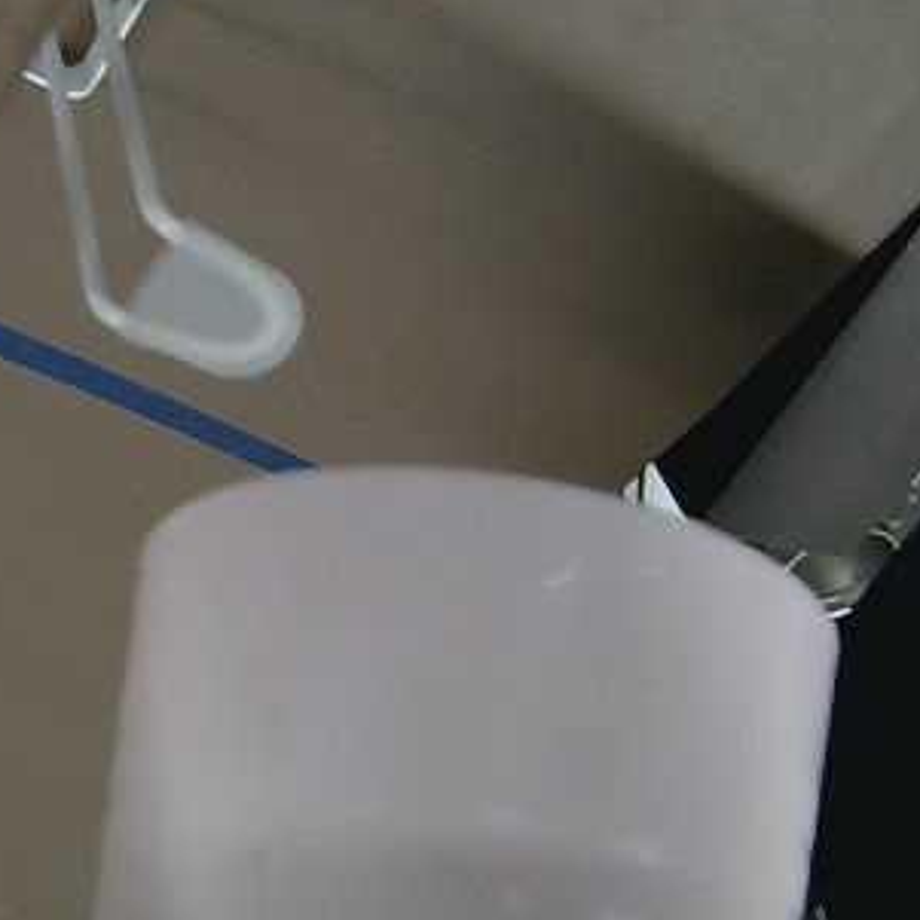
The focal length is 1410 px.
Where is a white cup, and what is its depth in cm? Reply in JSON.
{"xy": [475, 735], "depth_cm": 10.9}
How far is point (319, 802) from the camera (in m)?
0.11
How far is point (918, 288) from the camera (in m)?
0.49
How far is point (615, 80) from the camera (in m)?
0.37
